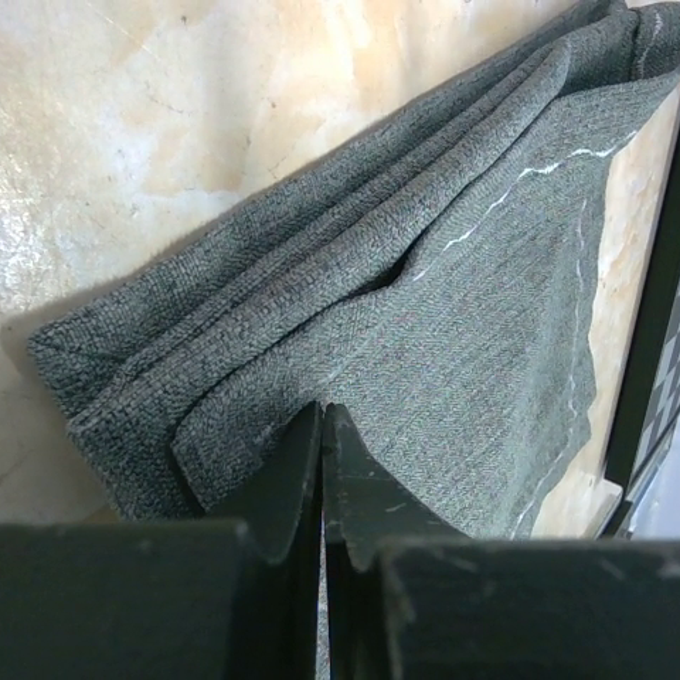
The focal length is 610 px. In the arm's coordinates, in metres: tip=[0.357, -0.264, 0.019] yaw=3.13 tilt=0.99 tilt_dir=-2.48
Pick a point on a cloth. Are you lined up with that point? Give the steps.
Cloth: pixel (381, 291)
Where the gripper would land if it went straight down: (308, 413)
Error right in the image ≈ 0.017 m
Error up in the image ≈ 0.029 m
Image right, in the arm's axes = (cos(yaw), sin(yaw)) = (cos(3.13), sin(3.13)) = (-1.000, 0.012)
Image up, in the arm's axes = (-sin(yaw), cos(yaw)) = (-0.012, -1.000)
Move = error right * image right + error up * image up = 0.017 * (-1.000, 0.012) + 0.029 * (-0.012, -1.000) = (-0.017, -0.029) m
Target = tip + move = (0.357, -0.264) + (-0.017, -0.029) = (0.340, -0.293) m
Length of the move = sqrt((-0.017)^2 + (-0.029)^2) = 0.034 m
Lined up (within 0.02 m)? 0.034 >= 0.02, so no
